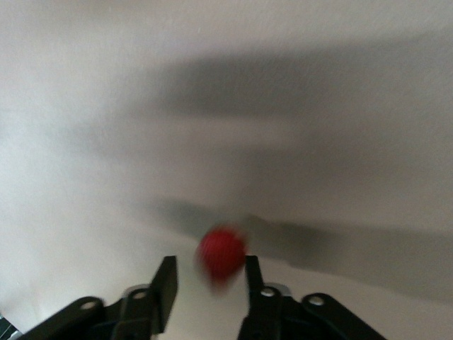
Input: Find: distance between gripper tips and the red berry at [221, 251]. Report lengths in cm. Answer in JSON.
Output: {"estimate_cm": 2.2}
